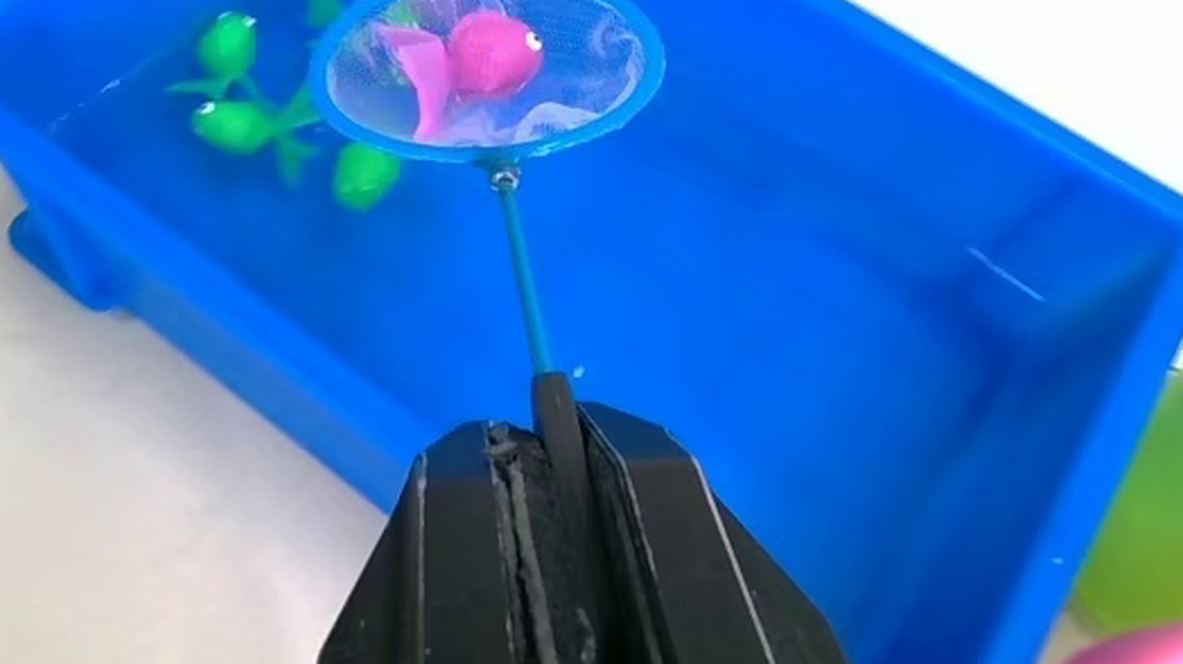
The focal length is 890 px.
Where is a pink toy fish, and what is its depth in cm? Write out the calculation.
Pixel: (488, 57)
Opposite edges: (410, 80), (535, 35)
Size in the image = √((535 - 410)² + (80 - 35)²) = 133 px
True size ≈ 2.9 cm
Distance = focal length × true size / size in the image = 890 × 2.9 / 133 = 19.4 cm
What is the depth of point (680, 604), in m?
0.062
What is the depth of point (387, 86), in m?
0.195
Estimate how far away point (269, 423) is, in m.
0.272
